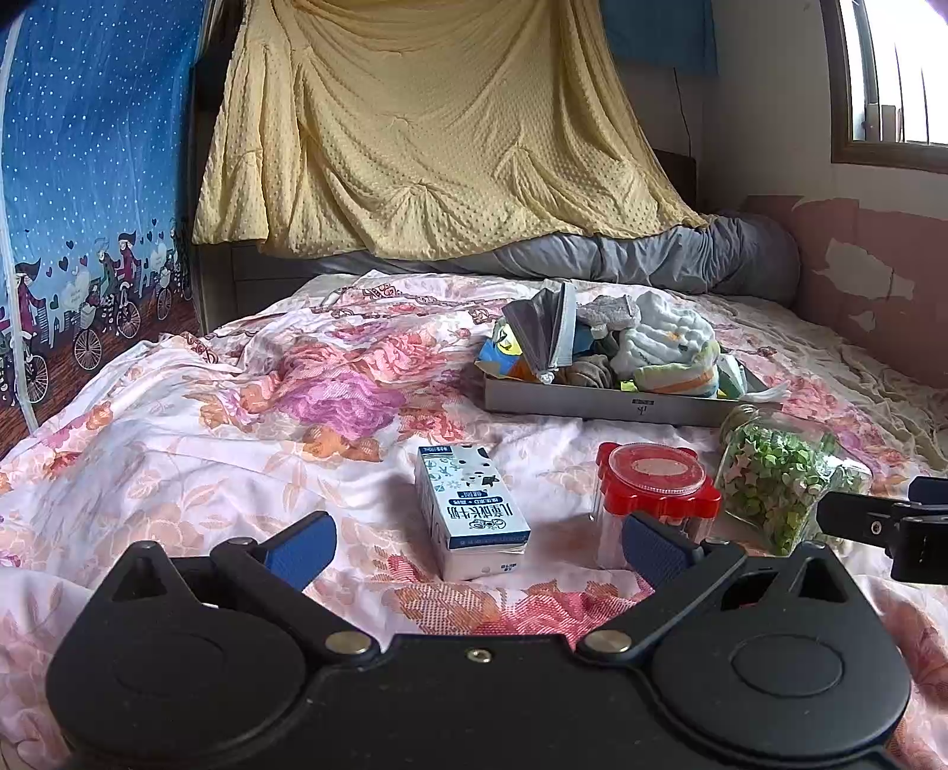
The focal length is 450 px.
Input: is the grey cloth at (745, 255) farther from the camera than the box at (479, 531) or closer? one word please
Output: Farther
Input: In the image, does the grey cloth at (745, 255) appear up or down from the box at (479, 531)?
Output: Up
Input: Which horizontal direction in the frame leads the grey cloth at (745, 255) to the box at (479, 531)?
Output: Left
